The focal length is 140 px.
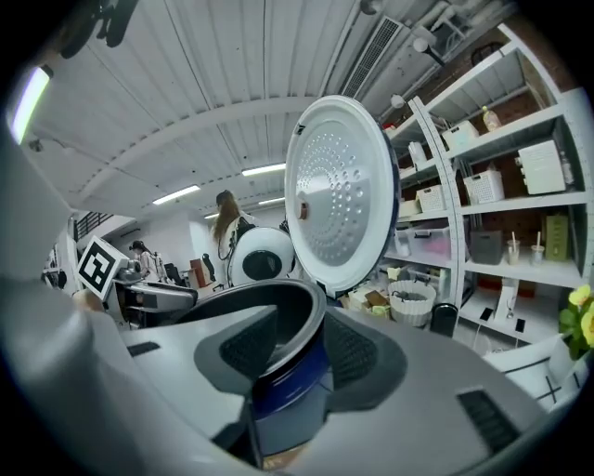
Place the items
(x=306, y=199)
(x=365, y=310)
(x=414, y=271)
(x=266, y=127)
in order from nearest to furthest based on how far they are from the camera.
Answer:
(x=306, y=199) → (x=414, y=271) → (x=365, y=310) → (x=266, y=127)

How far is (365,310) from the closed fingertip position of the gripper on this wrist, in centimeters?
161.9

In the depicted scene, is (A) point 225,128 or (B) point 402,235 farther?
(A) point 225,128

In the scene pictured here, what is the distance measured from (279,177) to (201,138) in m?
2.557

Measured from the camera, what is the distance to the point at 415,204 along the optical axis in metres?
1.122

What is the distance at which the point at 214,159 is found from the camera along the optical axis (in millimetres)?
2274

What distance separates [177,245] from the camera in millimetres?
3954

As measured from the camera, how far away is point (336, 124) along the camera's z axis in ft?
0.432

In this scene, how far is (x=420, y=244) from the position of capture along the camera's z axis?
104.6 cm

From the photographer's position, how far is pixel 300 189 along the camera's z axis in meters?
0.272

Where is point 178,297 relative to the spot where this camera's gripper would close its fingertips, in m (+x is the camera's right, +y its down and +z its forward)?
(-0.170, 0.029, 0.051)

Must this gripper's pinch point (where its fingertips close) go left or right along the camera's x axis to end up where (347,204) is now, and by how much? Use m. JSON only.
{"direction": "right", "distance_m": 0.062}

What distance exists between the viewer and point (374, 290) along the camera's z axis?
1.520 metres

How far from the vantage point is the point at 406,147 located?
4.045ft

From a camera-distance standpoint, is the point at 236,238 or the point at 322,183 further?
the point at 236,238

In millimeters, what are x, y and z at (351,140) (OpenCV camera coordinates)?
(52, -103, 123)

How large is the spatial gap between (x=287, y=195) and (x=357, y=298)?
164.5 centimetres

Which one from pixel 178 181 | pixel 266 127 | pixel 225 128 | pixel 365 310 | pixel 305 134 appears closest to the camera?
pixel 305 134

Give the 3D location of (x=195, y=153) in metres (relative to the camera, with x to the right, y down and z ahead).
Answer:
(-1.863, -1.527, 1.909)

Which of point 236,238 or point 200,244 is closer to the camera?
point 236,238

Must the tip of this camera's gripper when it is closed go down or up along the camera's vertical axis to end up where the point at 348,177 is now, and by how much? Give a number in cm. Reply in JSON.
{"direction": "up", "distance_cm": 12.4}

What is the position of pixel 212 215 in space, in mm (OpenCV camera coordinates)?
(-3441, -973, 4886)

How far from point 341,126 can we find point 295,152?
0.444ft

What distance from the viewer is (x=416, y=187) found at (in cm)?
148.4

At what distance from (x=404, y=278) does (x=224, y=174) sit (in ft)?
12.829

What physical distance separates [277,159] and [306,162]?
3.294 metres

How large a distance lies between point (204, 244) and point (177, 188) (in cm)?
268.7
